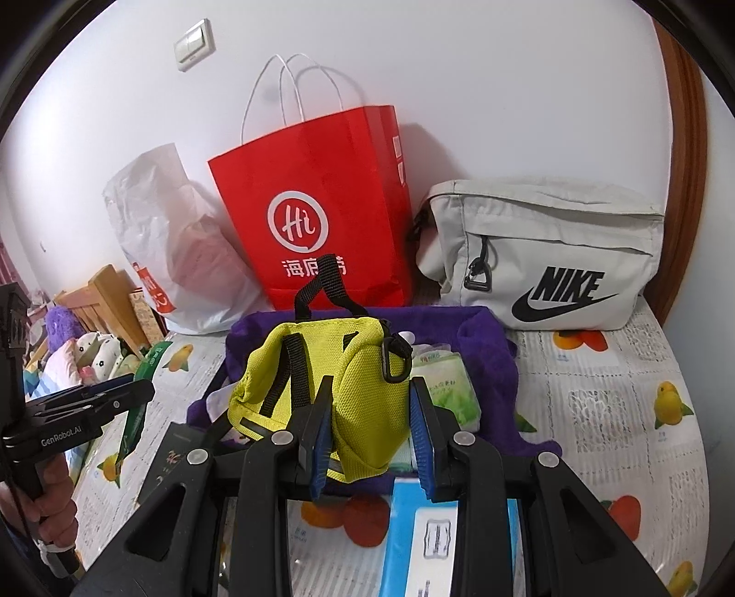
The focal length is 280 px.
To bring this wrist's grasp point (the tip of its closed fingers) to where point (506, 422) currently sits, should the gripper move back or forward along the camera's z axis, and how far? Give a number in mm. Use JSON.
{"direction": "forward", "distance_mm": 91}

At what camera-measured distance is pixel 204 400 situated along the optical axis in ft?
0.962

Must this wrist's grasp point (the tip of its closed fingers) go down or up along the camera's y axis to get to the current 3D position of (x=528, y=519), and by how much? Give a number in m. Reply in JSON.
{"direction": "down", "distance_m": 0.018}

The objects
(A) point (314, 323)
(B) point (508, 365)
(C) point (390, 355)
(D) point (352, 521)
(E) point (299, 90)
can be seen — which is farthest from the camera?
(E) point (299, 90)

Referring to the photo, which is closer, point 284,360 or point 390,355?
point 390,355

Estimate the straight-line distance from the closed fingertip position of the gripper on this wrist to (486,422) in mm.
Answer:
147

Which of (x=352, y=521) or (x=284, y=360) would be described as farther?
(x=352, y=521)

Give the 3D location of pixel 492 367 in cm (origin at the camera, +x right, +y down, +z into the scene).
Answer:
(11.7, 5.4, 25.8)

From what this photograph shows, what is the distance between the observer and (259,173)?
0.954ft

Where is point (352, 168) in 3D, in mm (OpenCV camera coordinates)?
(-22, -150, 268)

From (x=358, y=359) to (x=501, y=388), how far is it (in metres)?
0.194

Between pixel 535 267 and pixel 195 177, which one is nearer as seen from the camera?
pixel 535 267

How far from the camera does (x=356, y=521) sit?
19.9 cm

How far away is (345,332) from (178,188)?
36.3 cm

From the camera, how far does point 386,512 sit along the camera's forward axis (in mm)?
202

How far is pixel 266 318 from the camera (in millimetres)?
396

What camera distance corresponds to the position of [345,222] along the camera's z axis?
1.020 ft

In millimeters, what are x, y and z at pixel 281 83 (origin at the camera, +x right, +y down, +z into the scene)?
(-138, -344, 305)

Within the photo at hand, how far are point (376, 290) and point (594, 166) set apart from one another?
38.6cm

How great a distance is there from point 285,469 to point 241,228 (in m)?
0.368

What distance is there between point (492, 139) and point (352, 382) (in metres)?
0.381

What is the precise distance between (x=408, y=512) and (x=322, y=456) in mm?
125

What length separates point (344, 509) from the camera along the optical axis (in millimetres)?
210

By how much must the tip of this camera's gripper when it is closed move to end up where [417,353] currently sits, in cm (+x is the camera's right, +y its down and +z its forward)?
(4.0, 0.2, 13.0)

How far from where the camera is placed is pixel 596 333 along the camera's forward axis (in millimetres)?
293

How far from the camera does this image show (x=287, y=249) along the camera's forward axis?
1.172ft

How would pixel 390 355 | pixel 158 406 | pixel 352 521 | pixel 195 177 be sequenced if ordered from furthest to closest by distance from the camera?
pixel 195 177, pixel 158 406, pixel 352 521, pixel 390 355
